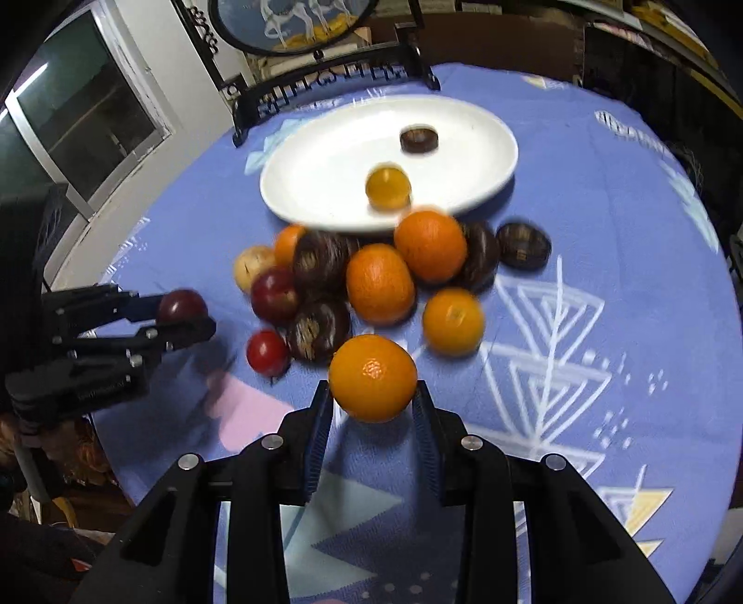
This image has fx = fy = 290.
> Would the orange at (373, 377) go between two walls 1.6 cm apart? Answer yes or no.
no
> Say how far the yellow fruit at (388, 187) is from the orange at (373, 377). A rough figure will do.
~15 cm
> How far away from the viewer does the white plate at (325, 167) sit? A rough figure will do.
~28 cm
> The orange at (373, 377) — depth? A rough figure will do.
~10 cm
> What distance is the yellow fruit at (388, 187) from the camera at? A rough figure will do.
~20 cm
